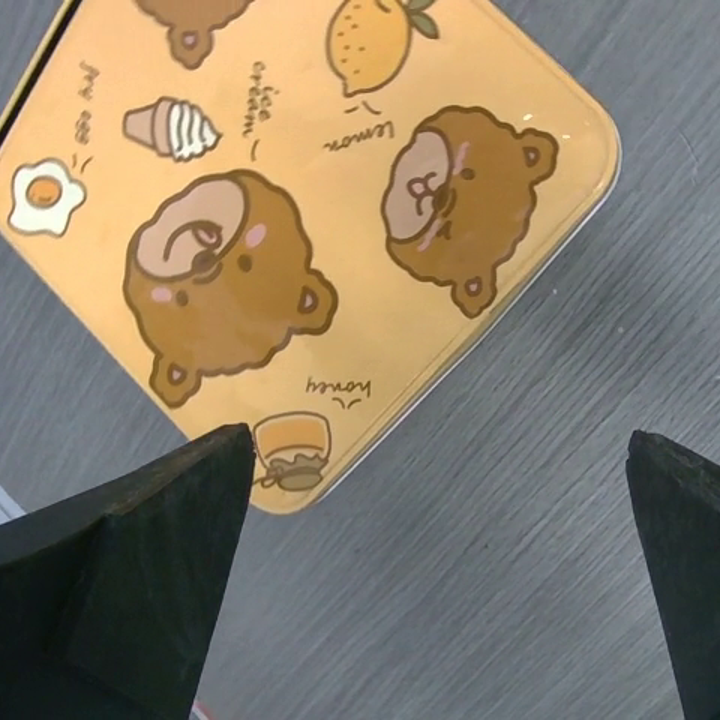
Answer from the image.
required lateral move for the gold bear-printed tin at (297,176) ... Left
gripper advance needed to reach the gold bear-printed tin ... 10.7 centimetres
